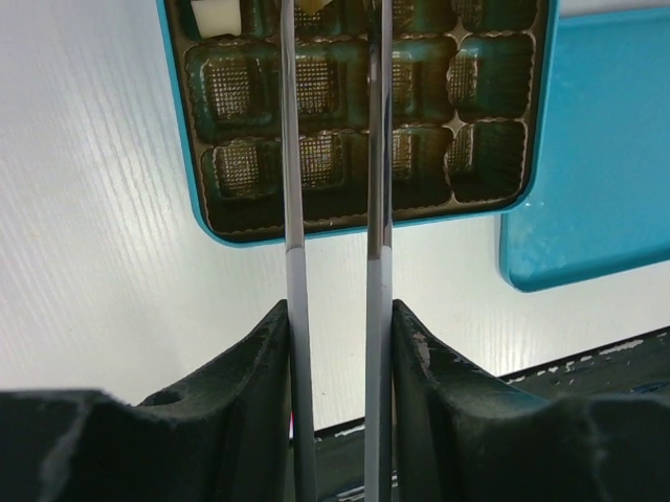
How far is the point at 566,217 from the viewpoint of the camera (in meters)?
0.329

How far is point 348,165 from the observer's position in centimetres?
25.8

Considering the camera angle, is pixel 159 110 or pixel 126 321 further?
pixel 126 321

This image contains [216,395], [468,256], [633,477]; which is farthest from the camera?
[468,256]

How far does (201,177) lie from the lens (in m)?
0.209

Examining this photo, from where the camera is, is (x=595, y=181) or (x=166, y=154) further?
(x=595, y=181)

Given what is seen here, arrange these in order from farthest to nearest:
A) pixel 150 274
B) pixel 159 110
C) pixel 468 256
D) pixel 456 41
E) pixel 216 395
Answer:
pixel 468 256 > pixel 150 274 > pixel 159 110 > pixel 456 41 > pixel 216 395

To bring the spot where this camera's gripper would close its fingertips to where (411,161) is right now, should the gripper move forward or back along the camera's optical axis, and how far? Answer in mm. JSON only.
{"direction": "forward", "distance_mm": 98}

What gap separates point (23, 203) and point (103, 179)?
42mm

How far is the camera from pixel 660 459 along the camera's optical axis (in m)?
0.031

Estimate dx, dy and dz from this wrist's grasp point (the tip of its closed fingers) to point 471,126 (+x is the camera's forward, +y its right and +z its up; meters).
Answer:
(0.096, 0.073, 0.088)

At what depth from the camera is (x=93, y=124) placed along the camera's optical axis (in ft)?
0.773

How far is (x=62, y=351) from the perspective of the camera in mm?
275

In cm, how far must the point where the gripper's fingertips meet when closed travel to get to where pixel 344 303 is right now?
16.4

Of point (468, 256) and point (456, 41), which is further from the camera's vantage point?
point (468, 256)

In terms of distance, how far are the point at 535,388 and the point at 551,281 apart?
107mm

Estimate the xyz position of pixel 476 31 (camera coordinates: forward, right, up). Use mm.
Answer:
(225, 71, 111)

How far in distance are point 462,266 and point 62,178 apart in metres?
0.255

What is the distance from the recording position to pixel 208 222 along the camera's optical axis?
0.706ft

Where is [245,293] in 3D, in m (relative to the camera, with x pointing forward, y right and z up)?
(0.291, -0.057, -0.027)

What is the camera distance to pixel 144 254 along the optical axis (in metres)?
0.266

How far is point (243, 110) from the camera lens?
0.805 ft

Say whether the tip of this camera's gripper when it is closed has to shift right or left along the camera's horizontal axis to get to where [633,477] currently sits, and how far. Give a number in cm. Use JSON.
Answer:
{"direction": "right", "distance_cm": 1.8}

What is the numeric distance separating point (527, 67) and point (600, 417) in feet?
0.779

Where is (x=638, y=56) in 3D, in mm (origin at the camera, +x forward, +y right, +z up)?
(295, 203, 130)

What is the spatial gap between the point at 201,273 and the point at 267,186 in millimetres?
68

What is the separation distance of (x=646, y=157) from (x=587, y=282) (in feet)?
0.342
